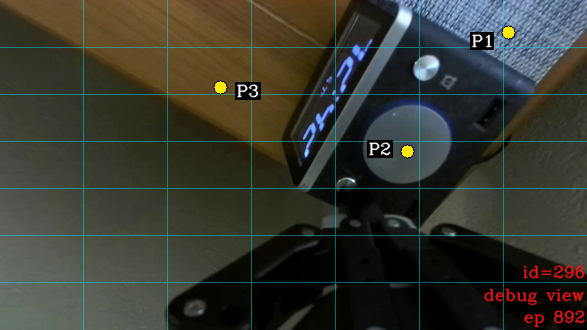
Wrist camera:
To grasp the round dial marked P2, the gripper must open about 1.6 inches.
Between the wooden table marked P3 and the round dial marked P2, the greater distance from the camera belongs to the wooden table.
